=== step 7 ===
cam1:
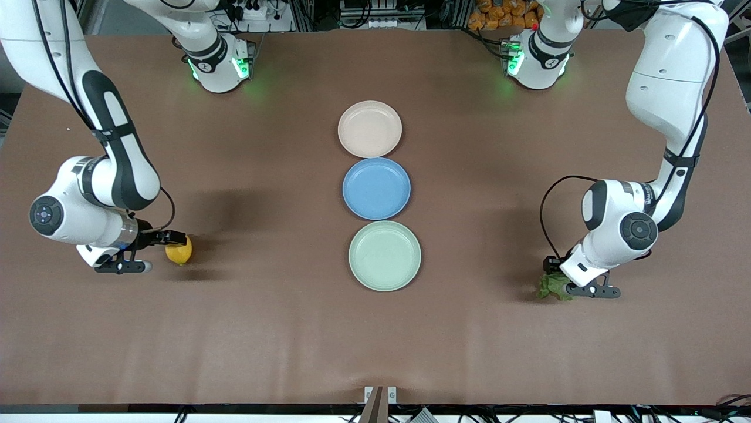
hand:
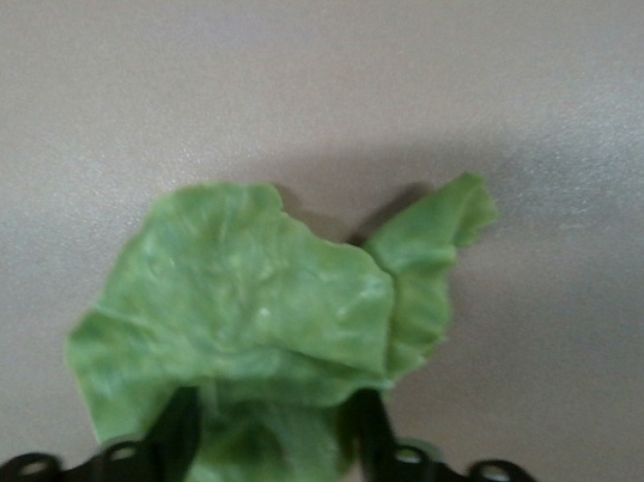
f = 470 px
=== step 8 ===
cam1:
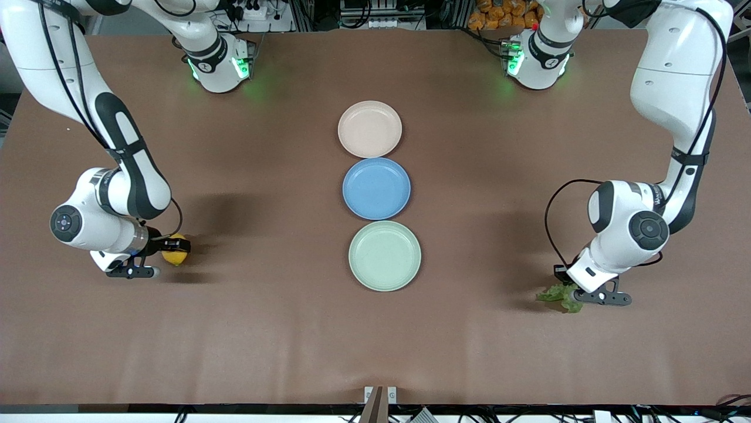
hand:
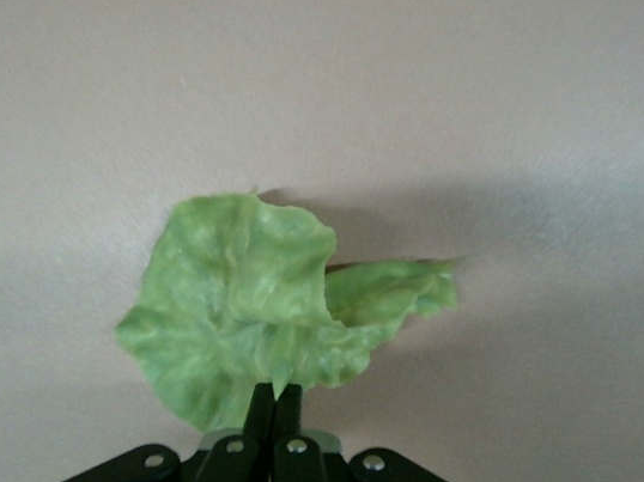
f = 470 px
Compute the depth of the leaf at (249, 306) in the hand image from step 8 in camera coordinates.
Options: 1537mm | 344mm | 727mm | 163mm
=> 163mm
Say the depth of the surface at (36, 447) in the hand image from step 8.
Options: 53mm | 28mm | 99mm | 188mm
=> 188mm
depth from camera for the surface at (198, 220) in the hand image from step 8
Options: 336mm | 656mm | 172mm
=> 172mm
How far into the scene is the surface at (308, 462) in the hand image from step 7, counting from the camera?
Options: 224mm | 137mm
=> 137mm
